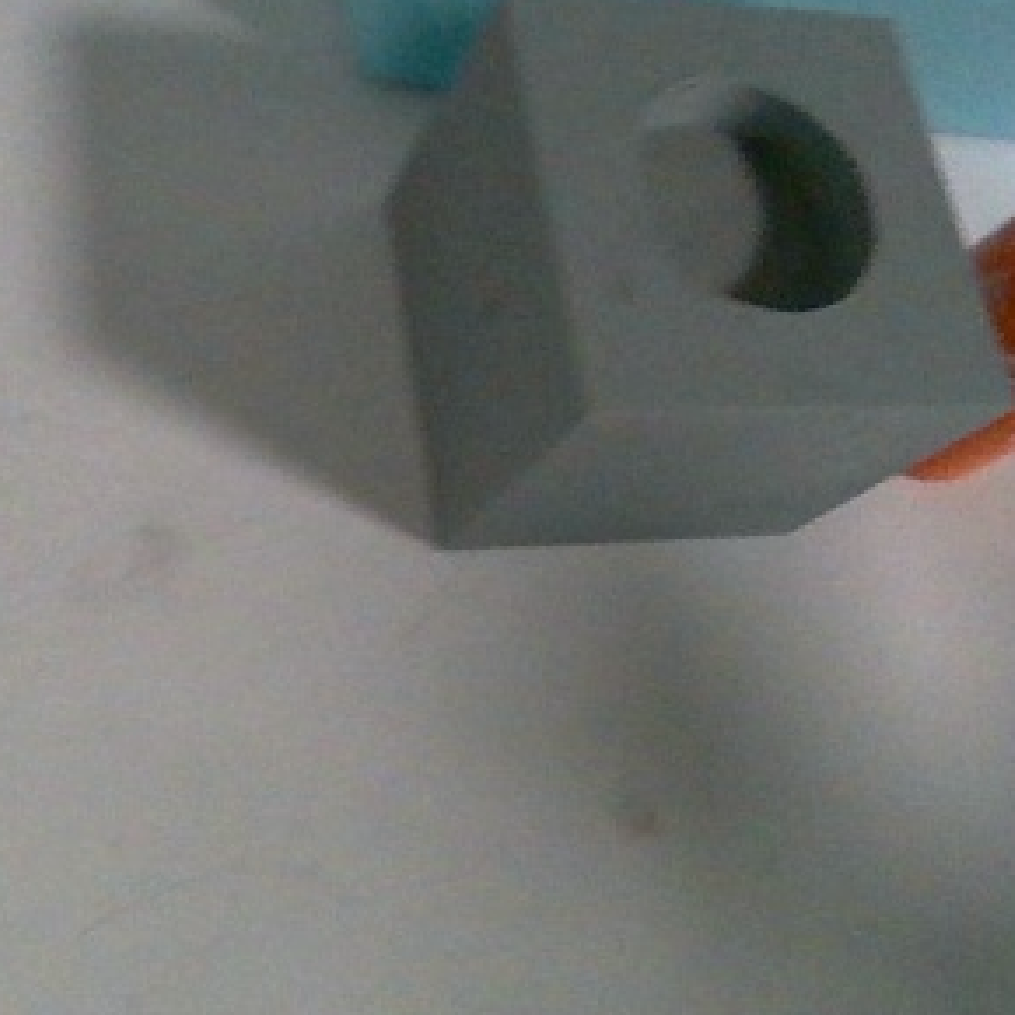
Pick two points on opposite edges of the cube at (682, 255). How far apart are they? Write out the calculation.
Real size: about 11.4 cm
Opposite edges: (404, 296), (951, 216)
Size in the image = sqrt((951 - 404)^2 + (296 - 216)^2) = 553 px
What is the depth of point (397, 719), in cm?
29.0
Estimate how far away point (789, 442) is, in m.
0.257
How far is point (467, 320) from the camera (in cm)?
28.6
